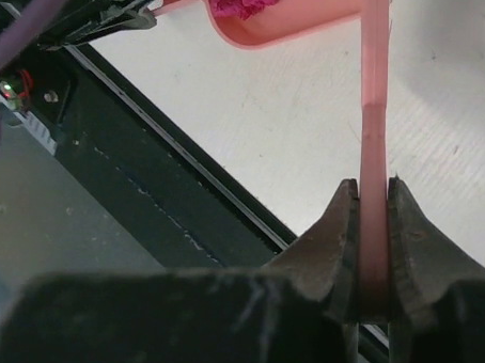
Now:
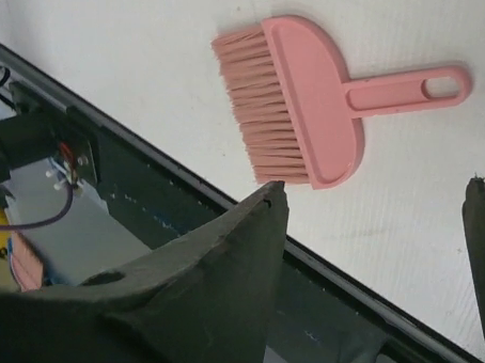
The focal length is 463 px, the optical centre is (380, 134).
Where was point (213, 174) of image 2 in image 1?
[236, 166]
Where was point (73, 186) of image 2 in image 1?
[7, 112]
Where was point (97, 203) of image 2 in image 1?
[40, 140]
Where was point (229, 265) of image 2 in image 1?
on the gripper
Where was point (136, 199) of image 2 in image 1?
[108, 154]
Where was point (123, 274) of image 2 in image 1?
on the gripper
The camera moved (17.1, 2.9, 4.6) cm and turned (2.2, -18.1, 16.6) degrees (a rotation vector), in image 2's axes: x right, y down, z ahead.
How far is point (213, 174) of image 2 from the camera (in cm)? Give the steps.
Same point in image 1: (236, 166)
Lens distortion: small
With the camera's turn undone = (236, 166) rotated by (-2.2, 18.1, -16.6) degrees = (401, 200)
Disparity in x = 401 - 213 = 188 px
Pixels from centre = 401 - 380 = 21 px
Depth = (focal length * move right - pixels from centre * move ahead) / disparity = (463 * 17.1 - 21 * 4.6) / 188 = (7917.3 - 96.6) / 188 = 7820.7 / 188 = 41.6 cm
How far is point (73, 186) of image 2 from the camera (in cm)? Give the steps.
Same point in image 1: (7, 112)
Lens distortion: small
With the camera's turn undone = (7, 112) rotated by (-2.2, 18.1, -16.6) degrees = (212, 203)
Disparity in x = 212 - 73 = 139 px
Pixels from centre = 212 - 380 = -168 px
Depth = (focal length * move right - pixels from centre * move ahead) / disparity = (463 * 17.1 - (-168) * 4.6) / 139 = (7917.3 - (-772.8)) / 139 = 8690.1 / 139 = 62.5 cm
